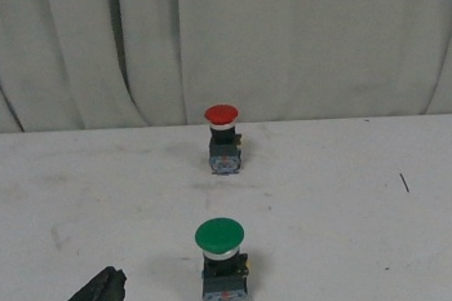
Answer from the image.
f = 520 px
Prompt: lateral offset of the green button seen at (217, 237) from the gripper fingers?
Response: 2.0 in to the left

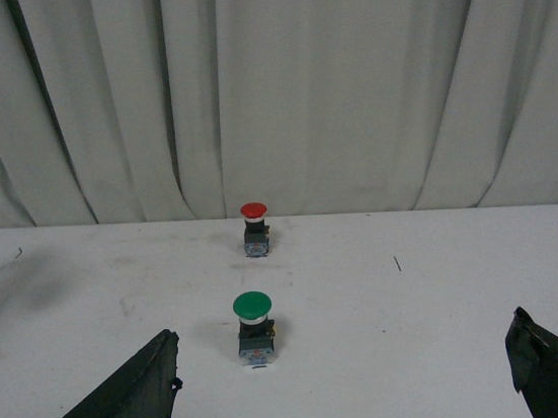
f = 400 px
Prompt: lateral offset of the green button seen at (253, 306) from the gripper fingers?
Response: 1.9 in to the left

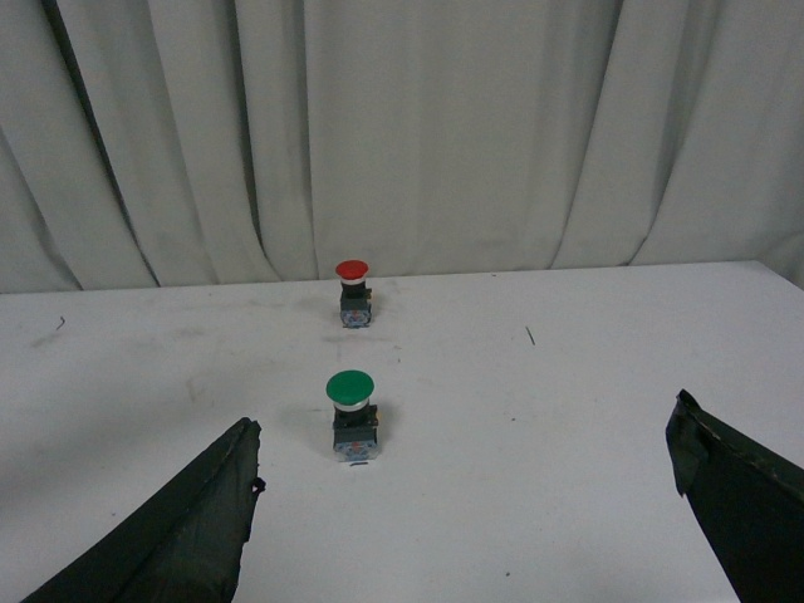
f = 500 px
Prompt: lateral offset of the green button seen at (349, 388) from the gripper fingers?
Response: 2.0 in to the left

